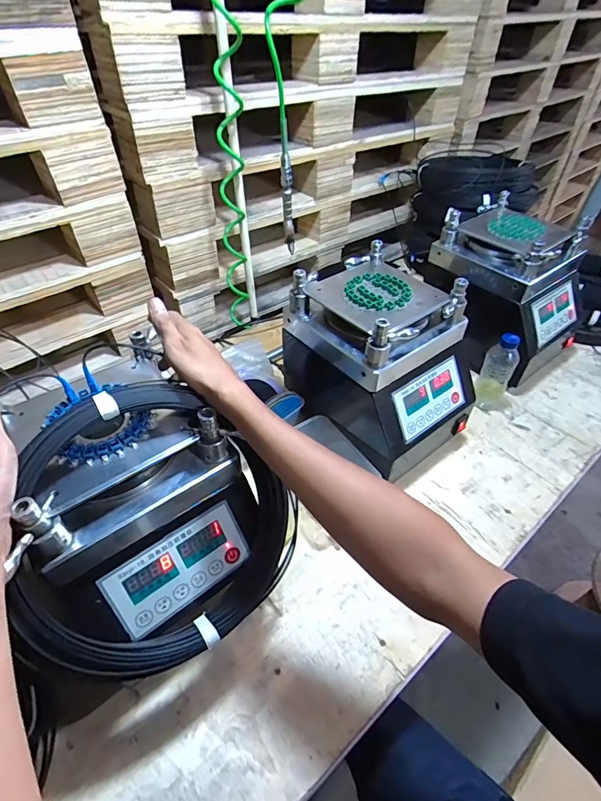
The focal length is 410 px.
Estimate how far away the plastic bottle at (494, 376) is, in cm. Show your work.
Endpoints: (515, 334), (480, 408)
True size ≈ 16.0 cm
Size in the image = √((515 - 480)² + (408 - 334)²) = 82 px
Depth = focal length · true size / size in the image = 410 · 16.0 / 82 = 80.0 cm
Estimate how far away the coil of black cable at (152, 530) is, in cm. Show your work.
Endpoints: (147, 382), (147, 677)
True size ≈ 30.0 cm
Size in the image = 677 - 382 = 295 px
Depth = focal length · true size / size in the image = 410 · 30.0 / 295 = 41.7 cm
